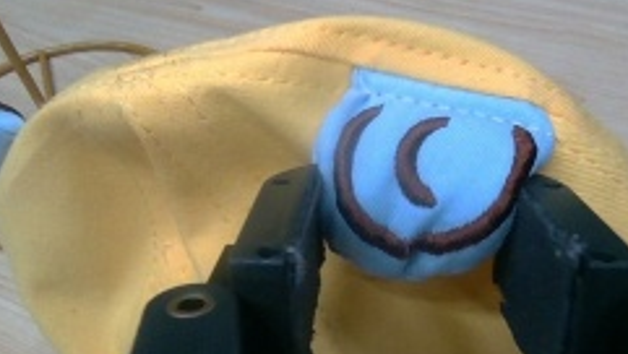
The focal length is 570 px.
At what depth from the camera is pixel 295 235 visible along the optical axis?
0.078m

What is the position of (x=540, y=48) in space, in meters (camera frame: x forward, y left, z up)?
(0.347, -0.142, 0.081)

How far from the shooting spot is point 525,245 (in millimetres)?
88

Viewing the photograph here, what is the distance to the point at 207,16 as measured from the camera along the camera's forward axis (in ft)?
1.304

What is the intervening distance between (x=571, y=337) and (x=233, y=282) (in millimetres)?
45

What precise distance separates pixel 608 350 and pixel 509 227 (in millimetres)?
27

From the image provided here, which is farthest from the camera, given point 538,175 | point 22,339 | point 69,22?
point 69,22

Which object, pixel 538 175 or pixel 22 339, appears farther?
pixel 22 339

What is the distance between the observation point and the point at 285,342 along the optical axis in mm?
75

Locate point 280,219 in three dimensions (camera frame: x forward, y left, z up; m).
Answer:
(0.082, 0.005, -0.006)

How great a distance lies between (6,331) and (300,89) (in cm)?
21.2

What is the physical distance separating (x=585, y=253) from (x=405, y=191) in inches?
1.24

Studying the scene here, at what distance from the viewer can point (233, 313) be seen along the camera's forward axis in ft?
0.224

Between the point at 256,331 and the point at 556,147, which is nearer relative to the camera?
the point at 256,331

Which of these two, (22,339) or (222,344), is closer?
(222,344)

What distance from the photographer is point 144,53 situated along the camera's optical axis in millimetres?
375

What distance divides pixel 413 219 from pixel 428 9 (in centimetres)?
32.1

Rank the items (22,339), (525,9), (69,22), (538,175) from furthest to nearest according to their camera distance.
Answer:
(69,22)
(525,9)
(22,339)
(538,175)

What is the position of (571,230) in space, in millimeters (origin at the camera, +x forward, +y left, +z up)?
(77, -36, -8)

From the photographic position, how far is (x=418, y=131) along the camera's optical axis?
0.100m

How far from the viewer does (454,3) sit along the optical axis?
384mm

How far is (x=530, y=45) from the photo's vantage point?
349mm
